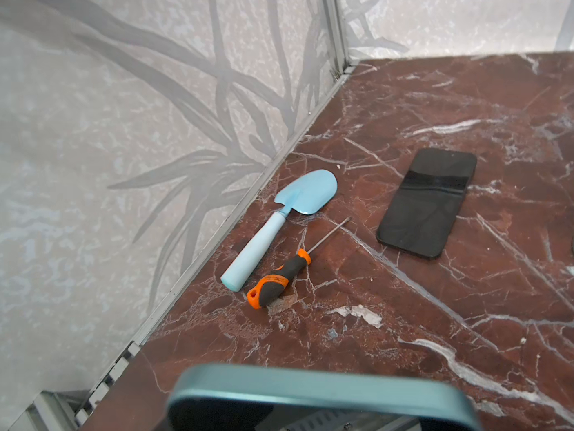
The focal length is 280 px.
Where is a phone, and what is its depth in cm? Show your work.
Location: (418, 220)
Opposite edges: (399, 187), (458, 211)
Size in pixels = √((458 − 399)² + (211 − 187)²) = 64 px
Actual size ≈ 7.2 cm
Distance = focal length × actual size / size in pixels = 280 × 7.2 / 64 = 31.5 cm
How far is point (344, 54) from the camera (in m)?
0.604
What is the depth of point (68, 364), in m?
0.335
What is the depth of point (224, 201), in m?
0.471
